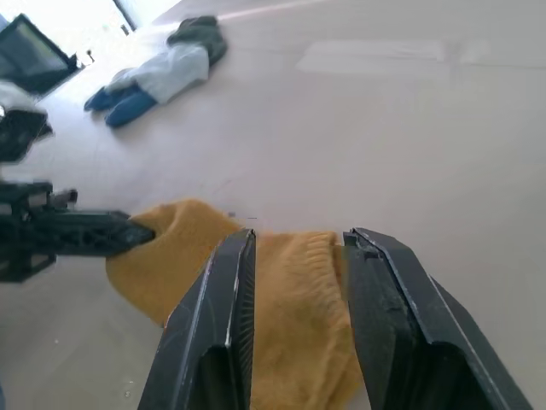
Tell me the distance from the camera to the surface at (100, 240). Tell me briefly.
=> The depth is 206 mm.
From where this photo was taken, how far away is the surface at (68, 230)? Tell me briefly.
=> Close to 202 mm.
hey which is further back, the surface at (233, 197) or the surface at (179, 96)
Tell me briefly.
=> It's the surface at (179, 96).
From the surface at (299, 370), how far is the surface at (158, 136)? Tell me briefly.
=> About 301 mm, straight-line.
How far away from the viewer does the surface at (176, 249) sit? Tell me briefly.
=> Approximately 206 mm.
whats closer to the camera the surface at (158, 136) or the surface at (299, 370)
Tell me briefly.
=> The surface at (299, 370) is in front.
I need the actual distance from the surface at (68, 230) to the surface at (100, 240), not the on-screen one. Tell me briefly.
=> 19 mm
